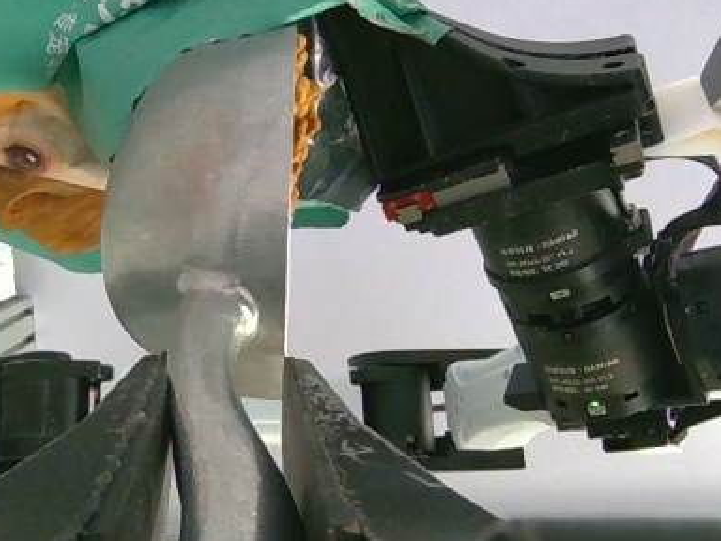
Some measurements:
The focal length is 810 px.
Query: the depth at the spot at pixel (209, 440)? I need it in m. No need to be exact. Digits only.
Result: 0.11
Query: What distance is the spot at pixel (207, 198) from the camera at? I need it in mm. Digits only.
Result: 153
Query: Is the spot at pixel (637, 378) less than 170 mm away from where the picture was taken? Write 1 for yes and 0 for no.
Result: 0
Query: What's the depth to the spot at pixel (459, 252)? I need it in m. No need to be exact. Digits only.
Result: 0.89
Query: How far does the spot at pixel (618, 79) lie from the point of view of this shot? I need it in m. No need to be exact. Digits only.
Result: 0.29
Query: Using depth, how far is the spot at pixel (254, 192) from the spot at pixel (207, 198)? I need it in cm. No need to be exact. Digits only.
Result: 1
